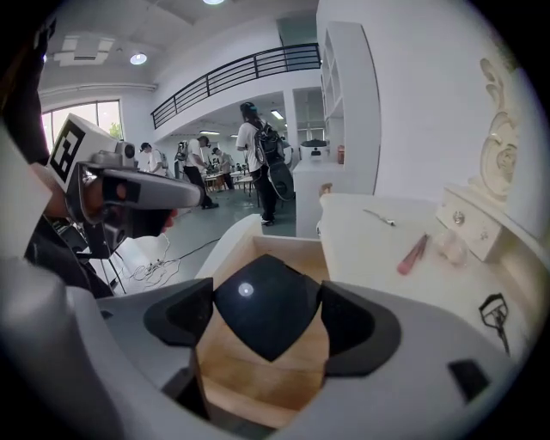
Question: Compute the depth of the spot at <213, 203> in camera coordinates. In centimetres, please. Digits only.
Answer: 280.7

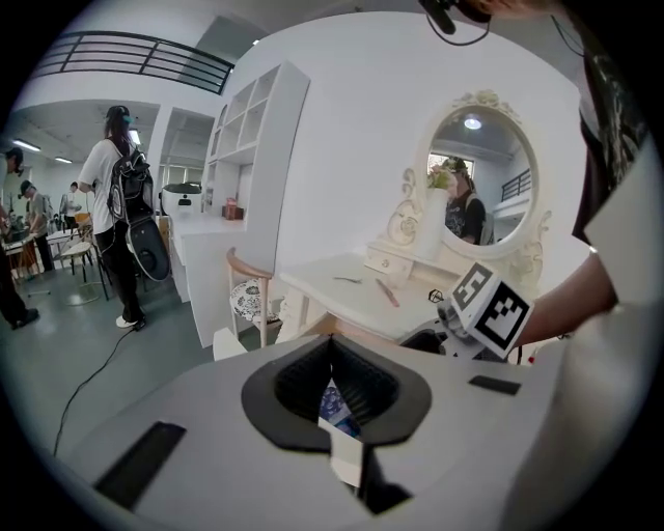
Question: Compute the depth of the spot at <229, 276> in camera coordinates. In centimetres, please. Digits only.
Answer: 79.7

